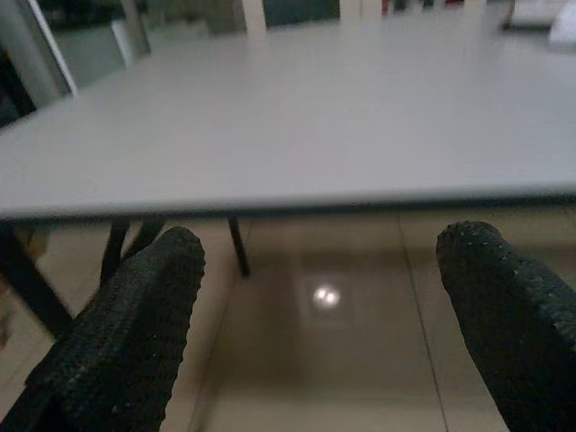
Input: Which has the larger distance to the camera, the surface at (268,417) or the surface at (147,301)? Use a full sentence.
Output: Comparing the surface at (268,417) with the surface at (147,301), the object at greater depth is the surface at (268,417).
Input: The surface at (330,203) vs the surface at (206,388), which is nearer the lens? Use a full sentence.
Output: Of the surface at (330,203) and the surface at (206,388), nearest the camera position is the surface at (330,203).
Input: What's farther from the viewpoint: the surface at (280,202) or the surface at (538,370)? Use a full sentence.
Output: Between the surface at (280,202) and the surface at (538,370), the object deeper in the scene is the surface at (280,202).
Input: Does the surface at (529,413) sit beyond the 3 centimetres mark from the camera? Write 1 for yes and 0 for no.
Output: 1
Input: Distance of the surface at (206,388) relative to the surface at (147,301) (cm)? Use a full sentence.
Output: The estimated distance from the surface at (206,388) to the surface at (147,301) is 95.5 centimetres.
